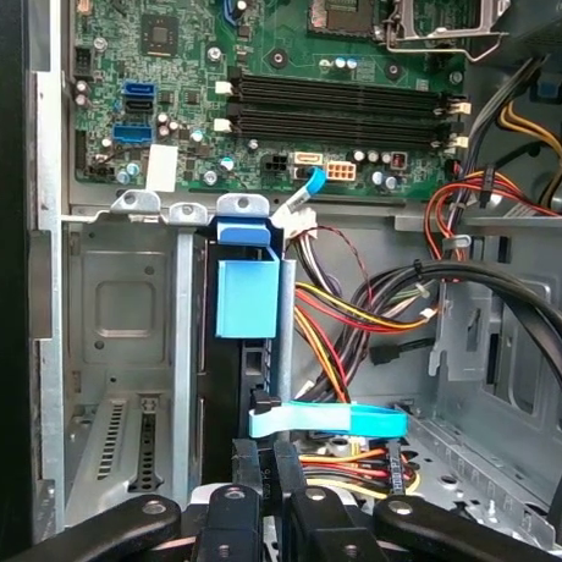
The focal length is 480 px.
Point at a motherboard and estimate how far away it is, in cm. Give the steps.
Pixel: (216, 84)
Edge pixels: (72, 87), (461, 87)
Size in pixels = 461 - 72 = 389 px
True size ≈ 24.5 cm
Distance = focal length * true size / size in pixels = 480 * 24.5 / 389 = 30.2 cm
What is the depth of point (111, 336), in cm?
31.3
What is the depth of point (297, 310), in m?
0.266
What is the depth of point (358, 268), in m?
0.333
